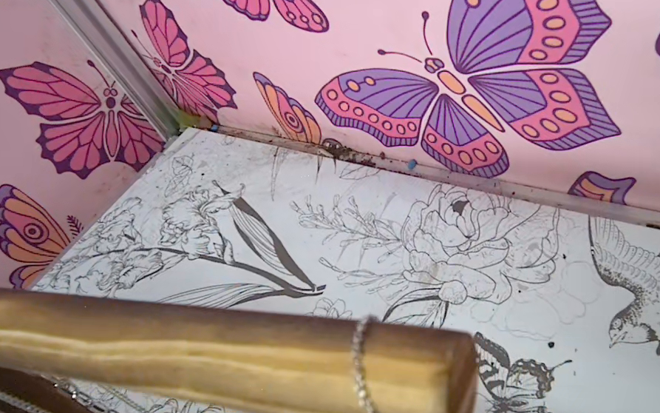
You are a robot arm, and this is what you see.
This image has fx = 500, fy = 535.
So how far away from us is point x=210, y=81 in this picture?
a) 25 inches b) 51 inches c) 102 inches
a
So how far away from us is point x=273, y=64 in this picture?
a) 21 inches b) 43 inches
a
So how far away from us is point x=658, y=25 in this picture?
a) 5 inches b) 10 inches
b
